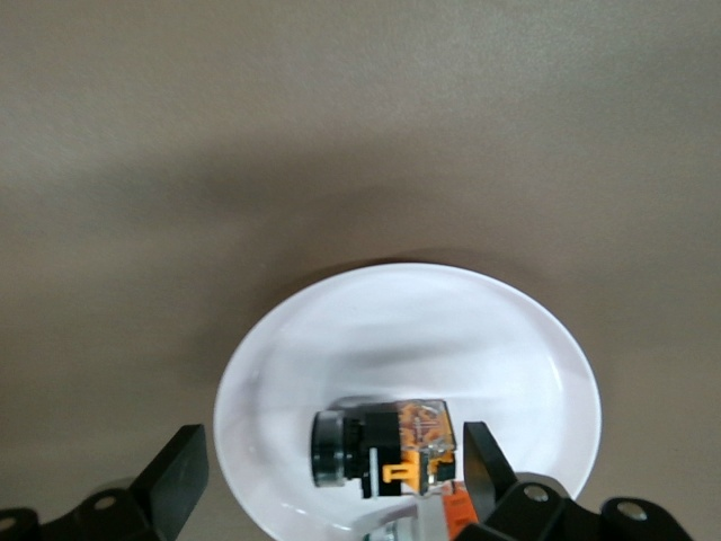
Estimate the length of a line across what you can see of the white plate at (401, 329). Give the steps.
Physical size: about 17.8 cm
Edge pixels: (214, 432), (585, 359)
Size in the image = sqrt((585 - 214)^2 + (432 - 359)^2) = 378 px
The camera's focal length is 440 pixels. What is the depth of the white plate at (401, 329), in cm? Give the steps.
Depth = focal length * physical size / size in the image = 440 * 17.8 / 378 = 20.7 cm
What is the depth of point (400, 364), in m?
0.215
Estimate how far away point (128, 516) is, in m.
0.098
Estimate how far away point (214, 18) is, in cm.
17.2
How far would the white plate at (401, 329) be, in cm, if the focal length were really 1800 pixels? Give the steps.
Depth = focal length * physical size / size in the image = 1800 * 17.8 / 378 = 84.8 cm
